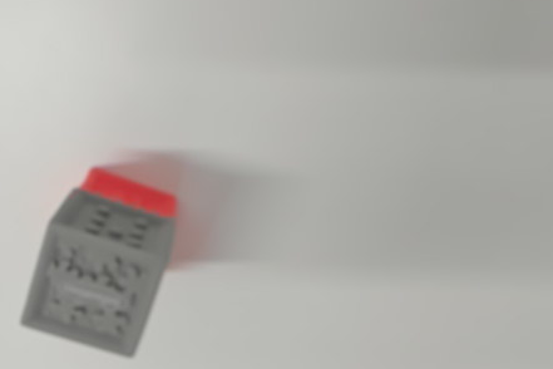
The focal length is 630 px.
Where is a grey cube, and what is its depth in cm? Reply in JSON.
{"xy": [107, 250], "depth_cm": 28.6}
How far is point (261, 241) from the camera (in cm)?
39.5
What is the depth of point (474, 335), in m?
0.418
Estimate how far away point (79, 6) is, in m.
0.348
